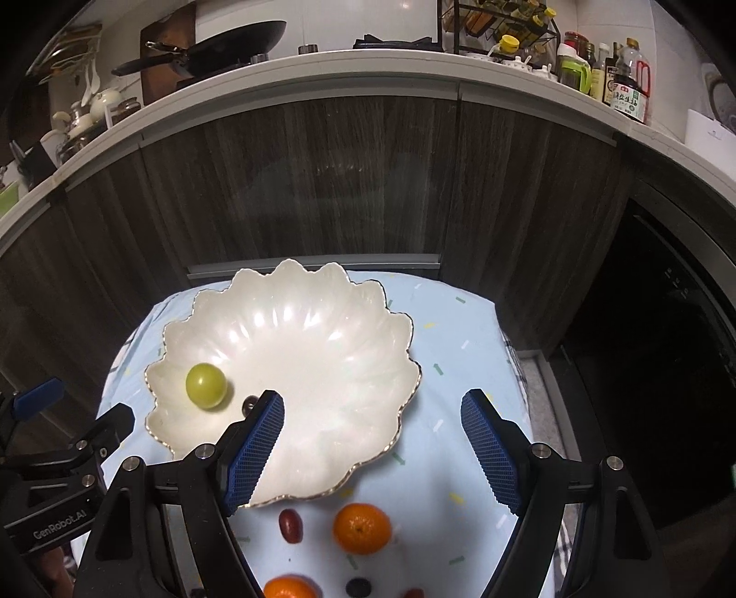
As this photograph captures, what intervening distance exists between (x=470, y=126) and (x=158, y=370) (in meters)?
0.546

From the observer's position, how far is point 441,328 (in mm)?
349

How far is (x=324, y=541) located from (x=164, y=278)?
0.681 m

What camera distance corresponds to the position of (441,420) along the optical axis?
26.6 cm

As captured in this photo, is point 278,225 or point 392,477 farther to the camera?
point 278,225

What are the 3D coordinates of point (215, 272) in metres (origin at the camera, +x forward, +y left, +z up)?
(0.557, 0.348, 0.099)

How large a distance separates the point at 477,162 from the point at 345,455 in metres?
0.469

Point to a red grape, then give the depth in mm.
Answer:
(290, 524), 187 mm

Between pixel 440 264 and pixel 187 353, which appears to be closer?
pixel 187 353

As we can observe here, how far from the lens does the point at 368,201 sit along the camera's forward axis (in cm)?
47.0

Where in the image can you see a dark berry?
[358,587]

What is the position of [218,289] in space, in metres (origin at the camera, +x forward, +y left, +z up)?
(0.415, 0.252, 0.045)

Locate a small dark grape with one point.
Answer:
(248, 403)

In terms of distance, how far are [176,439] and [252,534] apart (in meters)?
0.115

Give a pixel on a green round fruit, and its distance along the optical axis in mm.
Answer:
(205, 385), 245 mm

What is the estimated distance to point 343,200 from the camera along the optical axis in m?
0.468

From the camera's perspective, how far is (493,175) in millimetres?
420

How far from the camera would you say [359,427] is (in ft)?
0.837

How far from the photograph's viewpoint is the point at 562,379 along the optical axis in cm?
67.1

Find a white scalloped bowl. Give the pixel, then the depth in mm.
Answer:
(331, 331), 336 mm

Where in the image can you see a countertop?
(368, 69)

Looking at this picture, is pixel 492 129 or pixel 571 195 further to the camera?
pixel 571 195

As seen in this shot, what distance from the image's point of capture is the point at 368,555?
177mm
